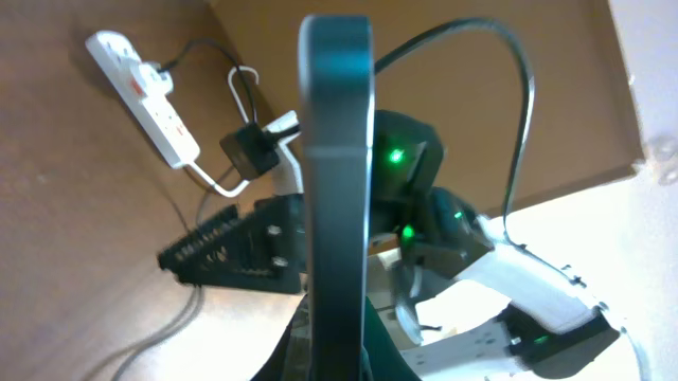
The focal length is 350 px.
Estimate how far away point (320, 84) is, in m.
0.049
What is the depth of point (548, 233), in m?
2.286
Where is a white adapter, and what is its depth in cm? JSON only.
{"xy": [142, 85], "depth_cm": 46.2}
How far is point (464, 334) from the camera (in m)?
0.479
